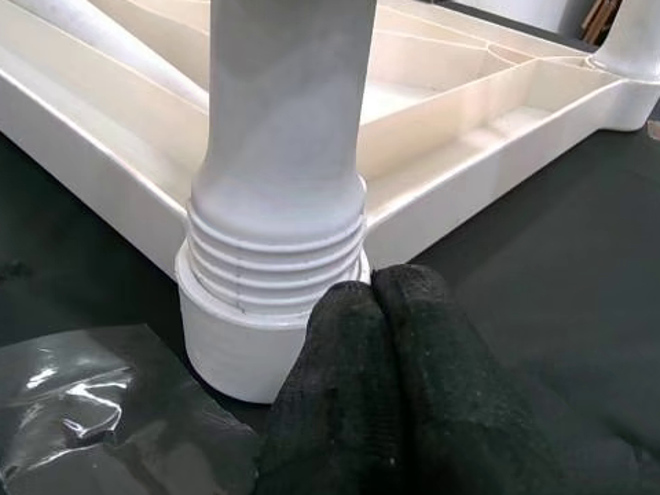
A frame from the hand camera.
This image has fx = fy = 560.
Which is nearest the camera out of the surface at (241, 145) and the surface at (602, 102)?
The surface at (241, 145)

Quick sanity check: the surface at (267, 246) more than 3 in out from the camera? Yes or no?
Yes

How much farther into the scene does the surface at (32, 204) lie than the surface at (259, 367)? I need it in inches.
~3.2 in

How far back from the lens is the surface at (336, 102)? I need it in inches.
~4.8 in

